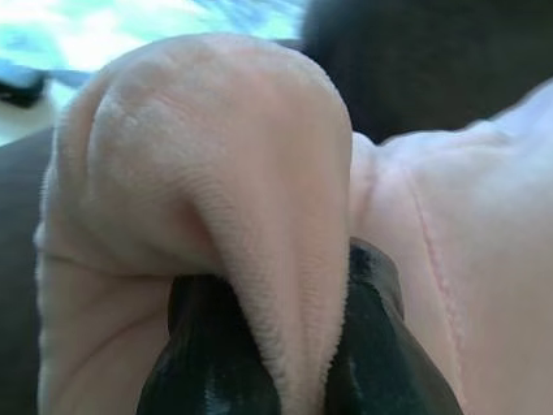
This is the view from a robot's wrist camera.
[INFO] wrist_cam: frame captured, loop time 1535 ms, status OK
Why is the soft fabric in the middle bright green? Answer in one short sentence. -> The fabric isn't bright green; it's a pale peachy pink.
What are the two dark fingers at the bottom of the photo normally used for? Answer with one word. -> Gripping
please estimate depth for the point at <211, 155>
Roughly is fine. -> approximately 62 mm
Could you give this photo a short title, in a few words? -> Robot gripper pinching soft pink fabric
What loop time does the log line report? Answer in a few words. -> 1535 ms
Given 100 mm, is the spot at pixel <333, 302> nearer the camera than that? Answer yes or no. -> yes
